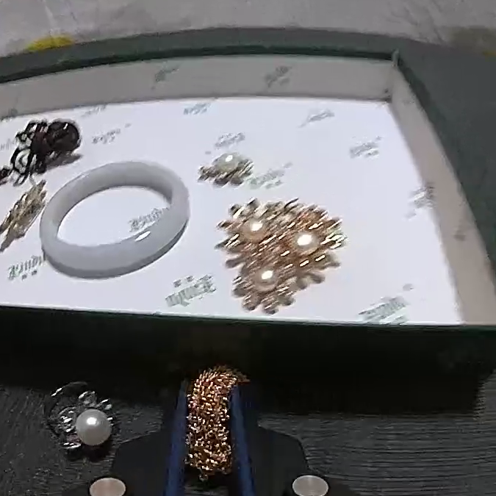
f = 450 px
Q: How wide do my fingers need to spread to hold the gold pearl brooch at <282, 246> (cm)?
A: around 4.6 cm
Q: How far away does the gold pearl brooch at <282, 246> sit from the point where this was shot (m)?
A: around 0.165 m
